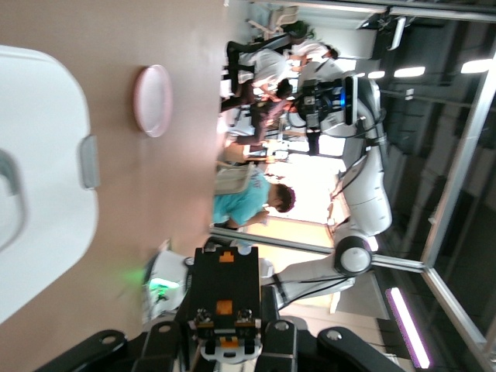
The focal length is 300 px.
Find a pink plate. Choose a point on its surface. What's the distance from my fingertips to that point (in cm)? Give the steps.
Where the fingertips would meet: at (231, 302), depth ≈ 16.4 cm
Pink plate: at (152, 89), depth ≈ 75.5 cm
Ahead = object depth - fingertip depth = 75.5 - 16.4 = 59.1 cm
Right of the fingertips ≈ -23.8 cm
Down from the fingertips ≈ -31.4 cm
Total distance = √(ahead² + right² + down²) = √(59.1² + (-23.8)² + (-31.4)²) = 71.0 cm
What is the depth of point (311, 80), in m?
0.566
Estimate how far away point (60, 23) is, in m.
0.464
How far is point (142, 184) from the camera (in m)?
0.797
